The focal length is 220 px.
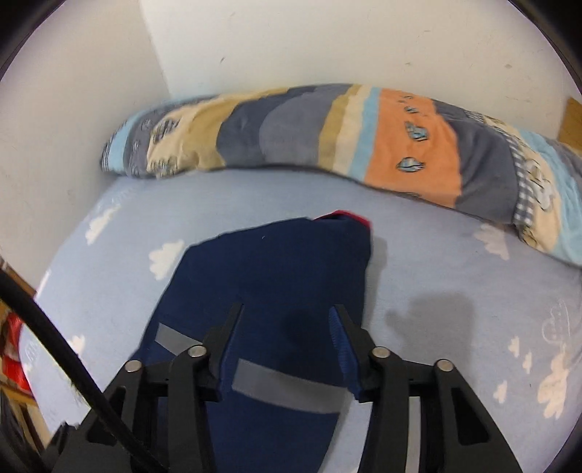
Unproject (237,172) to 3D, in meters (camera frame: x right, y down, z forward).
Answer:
(-0.116, -0.187, 0.500)

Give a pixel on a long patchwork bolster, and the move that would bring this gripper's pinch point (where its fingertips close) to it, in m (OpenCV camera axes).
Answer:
(363, 138), offset (0.142, -0.244, 0.228)

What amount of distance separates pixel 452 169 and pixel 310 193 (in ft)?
0.916

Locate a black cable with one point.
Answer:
(54, 345)

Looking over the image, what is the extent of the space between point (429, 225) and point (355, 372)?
341mm

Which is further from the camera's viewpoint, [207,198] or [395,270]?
[207,198]

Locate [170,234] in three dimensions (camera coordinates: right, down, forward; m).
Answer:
(-0.231, -0.032, 0.402)

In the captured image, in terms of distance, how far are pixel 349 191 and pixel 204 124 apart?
0.390 metres

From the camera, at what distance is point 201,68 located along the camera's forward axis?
28.64 inches

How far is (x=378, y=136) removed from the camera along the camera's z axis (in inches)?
13.75

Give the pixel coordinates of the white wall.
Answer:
(327,43)

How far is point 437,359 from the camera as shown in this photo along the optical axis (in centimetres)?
19.8

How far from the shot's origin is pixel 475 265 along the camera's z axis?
0.260 meters

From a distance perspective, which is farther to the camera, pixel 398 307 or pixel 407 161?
pixel 407 161

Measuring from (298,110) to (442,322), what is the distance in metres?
0.449

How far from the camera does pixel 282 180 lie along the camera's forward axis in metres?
0.446

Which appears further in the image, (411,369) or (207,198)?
(207,198)

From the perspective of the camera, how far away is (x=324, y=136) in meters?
0.376

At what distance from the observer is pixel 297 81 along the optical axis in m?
0.720

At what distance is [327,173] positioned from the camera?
438mm
